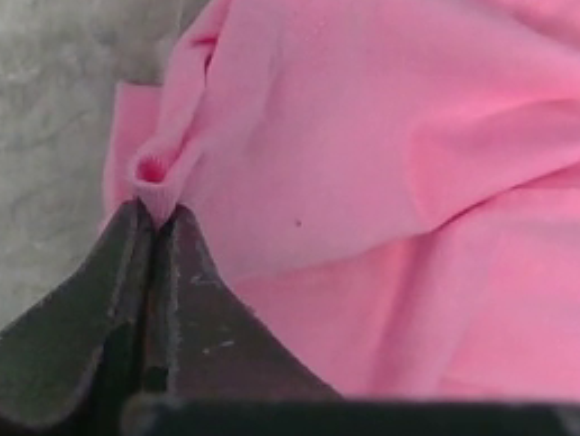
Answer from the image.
Looking at this photo, what's the depth of the point at (162, 5) in centimeters?
=> 24.7 cm
Looking at this photo, what's the depth of the point at (439, 394) in centimeters?
=> 26.7 cm
Looking at this photo, what's the depth of the point at (309, 194) in centimeters?
=> 23.3 cm
Looking at this photo, what's the depth of the point at (315, 142) in centimeters?
=> 23.1 cm
Looking at this photo, what's the depth of the point at (533, 75) in centimeters?
=> 24.6 cm
